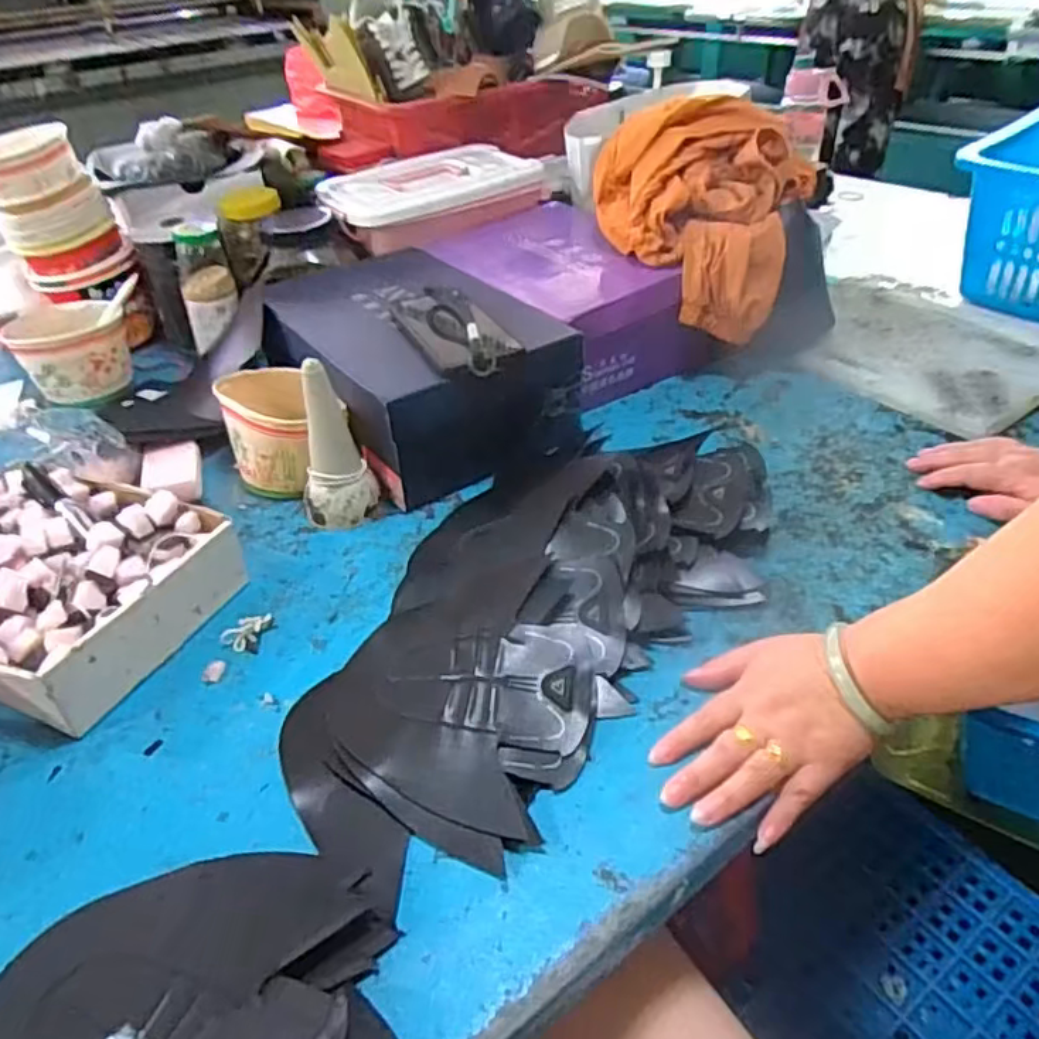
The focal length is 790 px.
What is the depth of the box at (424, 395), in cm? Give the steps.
Edge pixels: (301, 274), (485, 480)
Actual size ~ 27.8 cm
Size in pixels = sqrt((485 - 301)**2 + (480 - 274)**2) = 276 px
Distance from the camera = focal length * actual size / size in pixels = 790 * 27.8 / 276 = 79.6 cm
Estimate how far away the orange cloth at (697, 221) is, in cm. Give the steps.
Edge pixels: (722, 94), (722, 342)
Actual size ~ 26.0 cm
Size in pixels = 342 - 94 = 248 px
Distance from the camera = focal length * actual size / size in pixels = 790 * 26.0 / 248 = 82.8 cm
